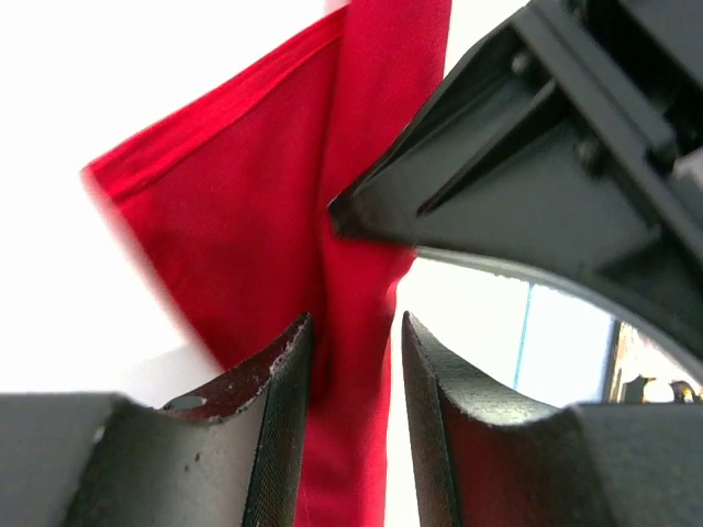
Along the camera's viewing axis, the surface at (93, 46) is 9 cm out.
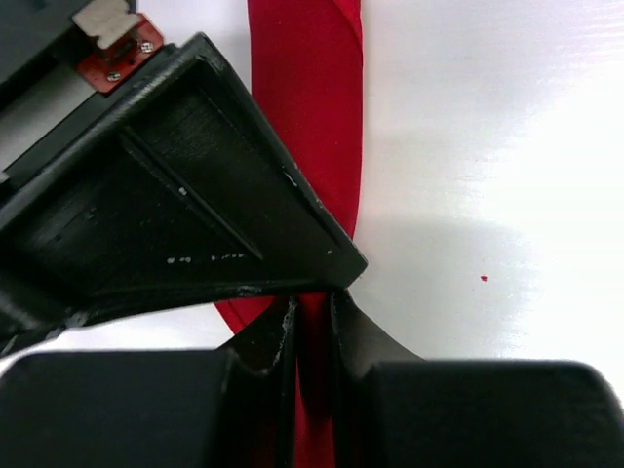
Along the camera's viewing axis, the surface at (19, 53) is 7 cm out.
